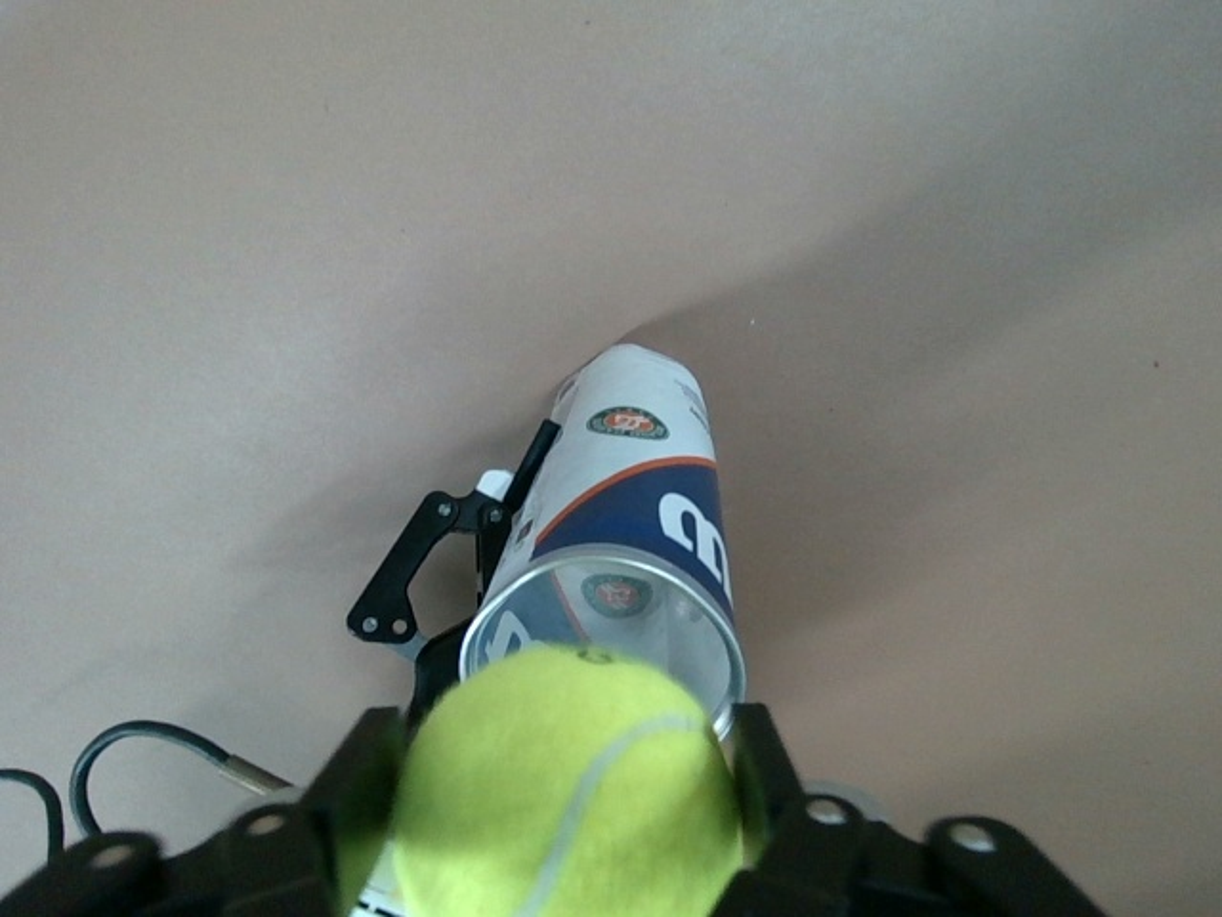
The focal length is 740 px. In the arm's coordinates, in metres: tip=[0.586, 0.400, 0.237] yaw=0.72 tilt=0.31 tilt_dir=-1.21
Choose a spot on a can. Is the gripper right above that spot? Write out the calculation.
Can: pixel (613, 562)
Spot straight below the gripper: (584, 649)
Error right in the picture ≈ 0.008 m
Error up in the picture ≈ 0.025 m
Picture right, in the arm's axes = (cos(yaw), sin(yaw)) = (cos(0.72), sin(0.72)) = (0.752, 0.659)
Picture up, in the arm's axes = (-sin(yaw), cos(yaw)) = (-0.659, 0.752)
Move = error right × picture right + error up × picture up = 0.008 × (0.752, 0.659) + 0.025 × (-0.659, 0.752) = (-0.010, 0.024) m
Target = tip + move = (0.586, 0.400) + (-0.010, 0.024) = (0.576, 0.424) m
Distance to move = √((-0.010)² + 0.024²) = 0.026 m
Lined up (within 0.02 m)? 0.026 ≥ 0.02, so no
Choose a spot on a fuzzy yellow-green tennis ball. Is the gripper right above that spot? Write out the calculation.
Fuzzy yellow-green tennis ball: pixel (566, 788)
Spot straight below the gripper: (584, 649)
Error right in the picture ≈ 0.006 m, ignoring height (the point only appears left of the landing spot because of the viewpoint)
Error up in the picture ≈ 0.019 m, ignoring height (the point only appears below the landing spot because of the viewpoint)
Picture right, in the arm's axes = (cos(yaw), sin(yaw)) = (cos(0.72), sin(0.72)) = (0.752, 0.659)
Picture up, in the arm's axes = (-sin(yaw), cos(yaw)) = (-0.659, 0.752)
Move = error right × picture right + error up × picture up = 0.006 × (0.752, 0.659) + 0.019 × (-0.659, 0.752) = (-0.008, 0.018) m
Target = tip + move = (0.586, 0.400) + (-0.008, 0.018) = (0.578, 0.418) m
Distance to move = √((-0.008)² + 0.018²) = 0.01970 m
Lined up (within 0.02 m)? 0.01970 < 0.02, so yes
